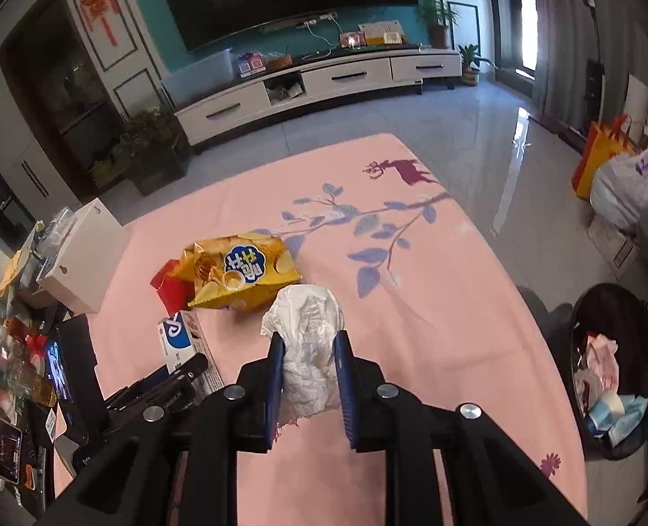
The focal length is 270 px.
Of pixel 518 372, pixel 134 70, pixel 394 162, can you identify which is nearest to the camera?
pixel 518 372

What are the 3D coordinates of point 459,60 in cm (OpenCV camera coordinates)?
(104.5, -154.1, 146.8)

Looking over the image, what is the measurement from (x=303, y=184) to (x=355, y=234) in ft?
0.48

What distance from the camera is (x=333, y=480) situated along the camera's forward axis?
0.18 meters

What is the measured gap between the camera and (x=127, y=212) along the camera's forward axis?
150.8 centimetres

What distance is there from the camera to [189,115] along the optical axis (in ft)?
4.76

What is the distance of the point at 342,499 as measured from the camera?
0.17 meters

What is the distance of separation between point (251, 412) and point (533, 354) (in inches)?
10.60

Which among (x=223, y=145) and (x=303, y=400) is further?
(x=223, y=145)

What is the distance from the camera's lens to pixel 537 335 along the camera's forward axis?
0.698 ft

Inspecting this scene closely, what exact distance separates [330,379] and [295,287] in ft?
0.15

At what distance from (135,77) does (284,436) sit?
231.3 centimetres

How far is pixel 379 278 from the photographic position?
297mm

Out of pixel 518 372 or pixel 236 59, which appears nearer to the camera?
pixel 518 372

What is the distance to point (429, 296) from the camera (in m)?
0.27

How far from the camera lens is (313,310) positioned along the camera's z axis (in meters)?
0.12

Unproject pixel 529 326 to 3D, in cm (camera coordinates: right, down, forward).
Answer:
(21.4, 6.4, 22.1)
